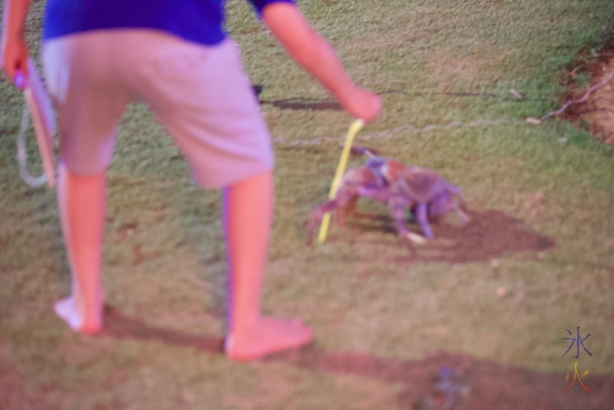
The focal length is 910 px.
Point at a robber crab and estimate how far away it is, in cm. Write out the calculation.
Position in the image: (394, 195)
Opposite edges: (316, 207), (463, 201)
Size in pixels = sqrt((463 - 316)^2 + (207 - 201)^2) = 147 px
Physical size: about 43.4 cm
Depth = focal length * physical size / size in pixels = 910 * 43.4 / 147 = 268.7 cm
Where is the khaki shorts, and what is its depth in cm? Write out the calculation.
Position in the image: (166, 89)
Opposite edges: (44, 68), (268, 133)
Size in pixels = sqrt((268 - 44)^2 + (133 - 68)^2) = 233 px
Physical size: about 50.7 cm
Depth = focal length * physical size / size in pixels = 910 * 50.7 / 233 = 198.0 cm
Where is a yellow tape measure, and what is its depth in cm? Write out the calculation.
Position in the image: (339, 175)
Opposite edges: (319, 241), (356, 120)
Size in pixels = sqrt((356 - 319)^2 + (241 - 120)^2) = 127 px
Physical size: about 35.5 cm
Depth = focal length * physical size / size in pixels = 910 * 35.5 / 127 = 254.4 cm
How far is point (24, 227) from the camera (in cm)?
277.3
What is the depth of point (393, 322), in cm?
241.0
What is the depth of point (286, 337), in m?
2.302
